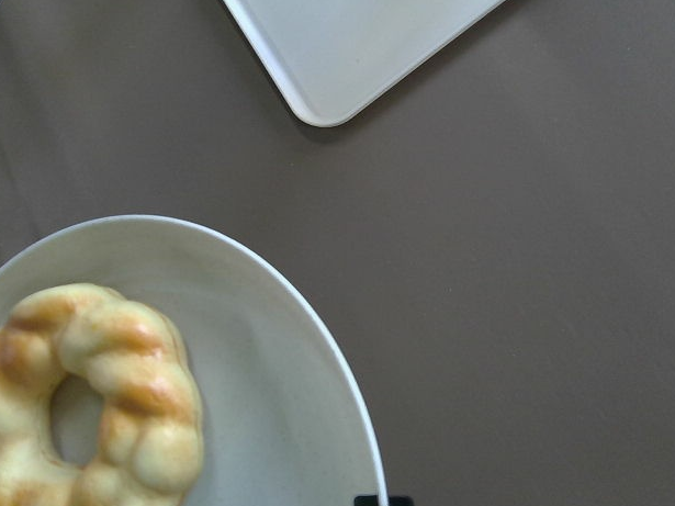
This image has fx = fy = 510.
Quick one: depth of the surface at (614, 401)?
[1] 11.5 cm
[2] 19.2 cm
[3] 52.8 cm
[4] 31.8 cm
4
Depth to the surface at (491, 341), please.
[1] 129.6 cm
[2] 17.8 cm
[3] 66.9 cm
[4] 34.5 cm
4
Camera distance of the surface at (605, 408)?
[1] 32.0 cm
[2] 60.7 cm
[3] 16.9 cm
1
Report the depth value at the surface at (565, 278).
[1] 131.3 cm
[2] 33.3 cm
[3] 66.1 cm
2
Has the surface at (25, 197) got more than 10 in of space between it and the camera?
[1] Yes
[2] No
1
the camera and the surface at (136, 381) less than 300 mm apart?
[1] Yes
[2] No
1
